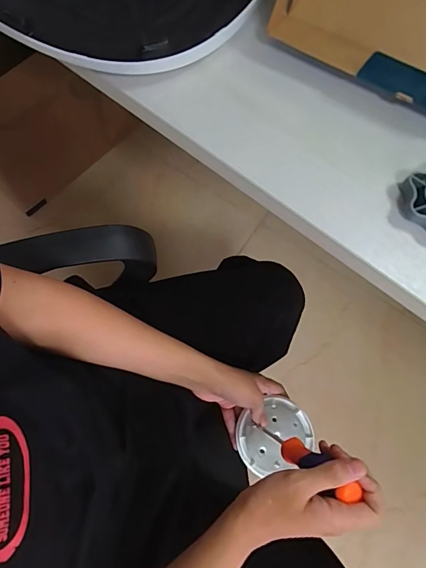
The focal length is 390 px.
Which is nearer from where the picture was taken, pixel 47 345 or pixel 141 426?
pixel 47 345

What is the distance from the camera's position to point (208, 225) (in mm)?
1313

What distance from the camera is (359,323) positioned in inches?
47.49

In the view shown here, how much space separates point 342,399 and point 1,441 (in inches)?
38.97

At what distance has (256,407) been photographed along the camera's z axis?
53.7 centimetres

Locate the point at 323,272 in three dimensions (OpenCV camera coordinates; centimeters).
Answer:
(32.8, -4.3, 125.3)

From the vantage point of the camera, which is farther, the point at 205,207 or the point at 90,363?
the point at 205,207

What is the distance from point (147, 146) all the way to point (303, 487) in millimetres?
1108

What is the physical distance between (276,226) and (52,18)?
37.58 inches

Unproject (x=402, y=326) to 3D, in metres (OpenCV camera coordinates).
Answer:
(0.523, 0.110, 1.200)

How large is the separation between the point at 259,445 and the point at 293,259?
0.77 metres

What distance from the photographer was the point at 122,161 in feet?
4.20

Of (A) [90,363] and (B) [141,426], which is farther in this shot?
(B) [141,426]

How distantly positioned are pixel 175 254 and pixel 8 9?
3.203ft

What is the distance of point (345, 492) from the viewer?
1.309ft

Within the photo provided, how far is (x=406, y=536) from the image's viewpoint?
1131 millimetres

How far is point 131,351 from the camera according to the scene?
0.46 m

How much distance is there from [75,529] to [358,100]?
520 millimetres

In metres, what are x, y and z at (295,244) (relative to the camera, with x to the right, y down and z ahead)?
(0.250, -0.131, 1.260)

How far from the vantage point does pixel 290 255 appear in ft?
4.15

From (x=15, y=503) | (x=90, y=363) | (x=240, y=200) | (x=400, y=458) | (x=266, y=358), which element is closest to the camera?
(x=15, y=503)

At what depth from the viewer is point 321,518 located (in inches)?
15.27

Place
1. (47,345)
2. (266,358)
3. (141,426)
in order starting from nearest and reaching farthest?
(47,345) → (141,426) → (266,358)
